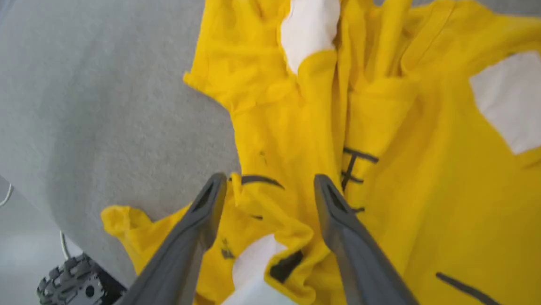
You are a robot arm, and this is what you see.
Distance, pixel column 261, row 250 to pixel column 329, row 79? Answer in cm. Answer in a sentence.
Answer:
The estimated distance from pixel column 329, row 79 to pixel column 261, row 250 is 12.6 cm.
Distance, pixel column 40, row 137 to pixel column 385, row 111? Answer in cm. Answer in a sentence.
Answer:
The estimated distance from pixel column 385, row 111 to pixel column 40, row 137 is 38.2 cm.
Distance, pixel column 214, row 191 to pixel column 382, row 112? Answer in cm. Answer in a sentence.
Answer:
The estimated distance from pixel column 382, row 112 to pixel column 214, row 191 is 11.2 cm.
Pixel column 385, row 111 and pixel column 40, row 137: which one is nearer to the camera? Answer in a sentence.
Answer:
Of pixel column 385, row 111 and pixel column 40, row 137, the shallower in depth is pixel column 385, row 111.
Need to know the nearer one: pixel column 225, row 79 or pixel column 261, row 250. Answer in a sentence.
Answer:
Measured from the camera, the closer of pixel column 225, row 79 and pixel column 261, row 250 is pixel column 261, row 250.
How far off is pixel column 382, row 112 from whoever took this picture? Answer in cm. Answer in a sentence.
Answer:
The distance between the lens and pixel column 382, row 112 is 14.4 cm.
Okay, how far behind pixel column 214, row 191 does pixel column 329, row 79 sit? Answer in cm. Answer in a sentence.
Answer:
The camera's distance to pixel column 329, row 79 is greater than its distance to pixel column 214, row 191 by 6.2 cm.
